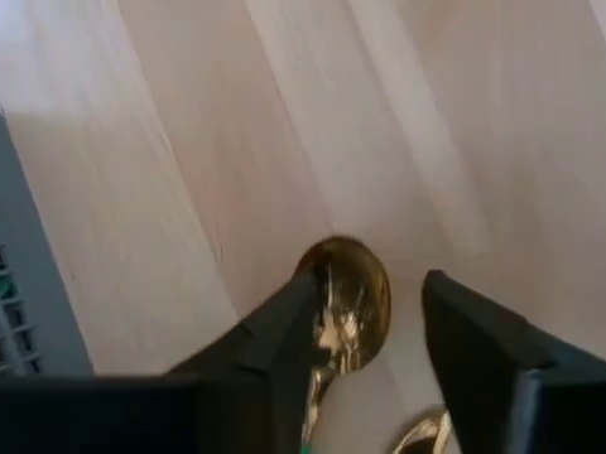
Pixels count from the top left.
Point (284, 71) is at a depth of 14.6 centimeters.
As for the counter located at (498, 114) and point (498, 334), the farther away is the counter located at (498, 114).
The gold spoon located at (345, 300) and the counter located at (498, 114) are 7.5 centimeters apart.
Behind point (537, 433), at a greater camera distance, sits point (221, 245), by 10.4 centimeters.
